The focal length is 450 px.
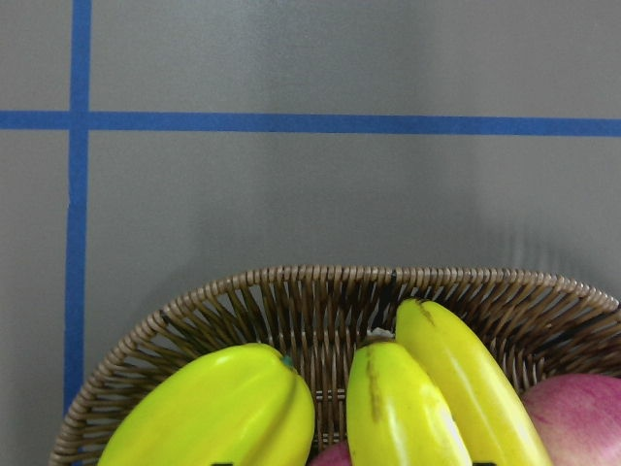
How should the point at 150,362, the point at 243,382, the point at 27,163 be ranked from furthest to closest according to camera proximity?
the point at 27,163
the point at 150,362
the point at 243,382

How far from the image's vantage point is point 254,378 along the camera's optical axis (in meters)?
0.172

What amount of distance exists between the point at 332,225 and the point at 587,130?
157 millimetres

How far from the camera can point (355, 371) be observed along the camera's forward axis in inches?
6.65

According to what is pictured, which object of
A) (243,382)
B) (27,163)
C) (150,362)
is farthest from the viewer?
(27,163)

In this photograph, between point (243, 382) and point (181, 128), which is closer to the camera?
point (243, 382)

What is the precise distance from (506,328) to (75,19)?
280mm

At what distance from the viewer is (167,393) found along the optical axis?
0.175 metres

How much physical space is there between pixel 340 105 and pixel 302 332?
125mm

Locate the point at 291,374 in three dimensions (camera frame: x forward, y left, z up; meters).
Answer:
(0.183, 0.008, -0.058)

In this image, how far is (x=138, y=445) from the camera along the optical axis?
0.561 feet

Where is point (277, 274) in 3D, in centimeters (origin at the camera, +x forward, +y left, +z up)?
(19.9, 1.5, -1.9)

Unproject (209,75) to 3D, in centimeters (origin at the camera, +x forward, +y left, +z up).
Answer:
(24.3, 5.5, 8.5)

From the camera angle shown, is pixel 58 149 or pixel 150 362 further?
pixel 58 149

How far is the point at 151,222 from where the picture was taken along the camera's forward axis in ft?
0.787

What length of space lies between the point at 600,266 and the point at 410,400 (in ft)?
0.563

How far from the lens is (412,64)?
25.0cm

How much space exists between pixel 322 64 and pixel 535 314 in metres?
0.171

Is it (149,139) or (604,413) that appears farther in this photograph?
(149,139)

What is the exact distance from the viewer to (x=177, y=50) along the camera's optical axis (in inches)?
9.56

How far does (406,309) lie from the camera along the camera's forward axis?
19.0 cm

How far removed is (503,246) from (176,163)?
0.186 metres

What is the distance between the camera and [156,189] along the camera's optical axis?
240mm
